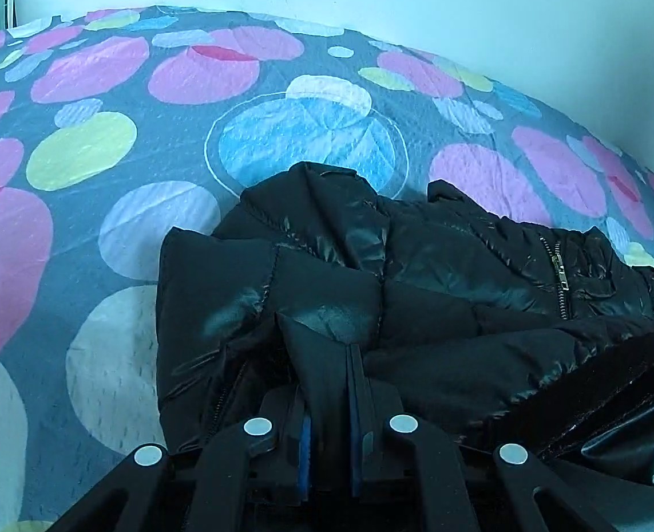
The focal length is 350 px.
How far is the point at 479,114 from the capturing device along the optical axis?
0.378 m

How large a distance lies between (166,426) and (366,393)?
0.079 m

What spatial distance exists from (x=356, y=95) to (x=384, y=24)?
0.264 m

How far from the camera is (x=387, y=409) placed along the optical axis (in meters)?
0.088

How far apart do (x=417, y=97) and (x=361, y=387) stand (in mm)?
361

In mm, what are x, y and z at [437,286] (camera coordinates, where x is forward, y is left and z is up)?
(181, -59, -11)

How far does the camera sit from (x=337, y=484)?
81mm

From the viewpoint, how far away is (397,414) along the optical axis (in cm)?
8.2

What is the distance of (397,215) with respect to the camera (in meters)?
0.189

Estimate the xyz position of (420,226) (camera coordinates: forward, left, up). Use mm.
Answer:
(190, -52, 22)

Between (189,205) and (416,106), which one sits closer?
(189,205)

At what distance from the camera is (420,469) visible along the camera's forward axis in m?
0.061

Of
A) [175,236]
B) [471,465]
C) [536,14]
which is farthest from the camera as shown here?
[536,14]

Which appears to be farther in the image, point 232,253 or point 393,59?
point 393,59

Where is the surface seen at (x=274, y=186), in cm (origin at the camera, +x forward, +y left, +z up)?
(18.2, 2.8, 4.2)

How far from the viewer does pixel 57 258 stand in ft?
0.543

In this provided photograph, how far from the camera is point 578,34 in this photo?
0.391m

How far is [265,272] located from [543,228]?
0.223 metres

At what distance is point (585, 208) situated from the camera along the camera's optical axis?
0.322m

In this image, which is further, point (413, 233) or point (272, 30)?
point (272, 30)

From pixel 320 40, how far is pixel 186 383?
470mm

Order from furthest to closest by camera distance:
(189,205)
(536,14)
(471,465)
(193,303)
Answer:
(536,14) → (189,205) → (193,303) → (471,465)

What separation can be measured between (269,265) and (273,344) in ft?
0.116
